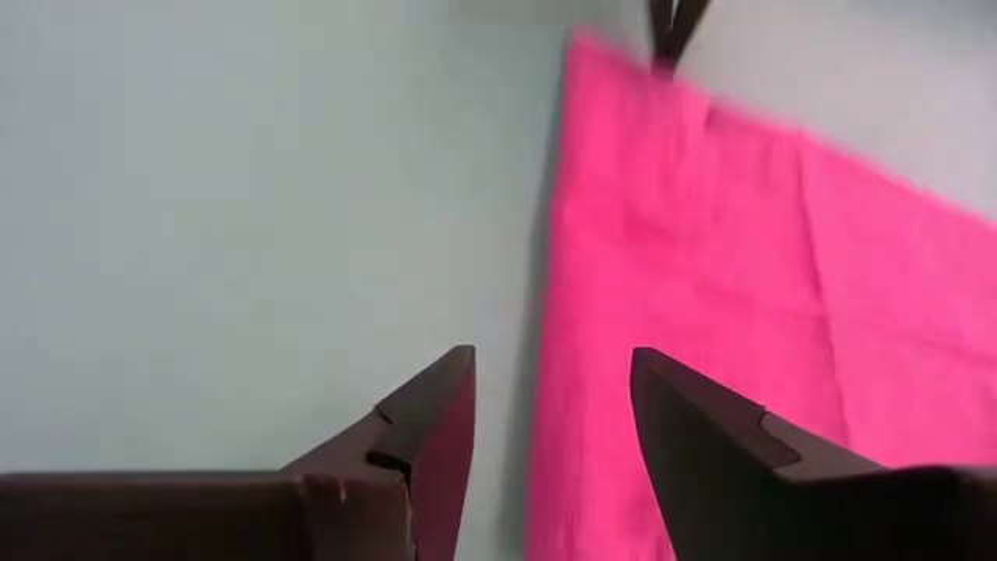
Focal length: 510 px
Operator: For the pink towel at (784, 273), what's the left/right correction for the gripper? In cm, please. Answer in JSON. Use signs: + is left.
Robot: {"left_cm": -14}
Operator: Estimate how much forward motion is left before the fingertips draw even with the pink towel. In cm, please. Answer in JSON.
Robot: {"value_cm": 15}
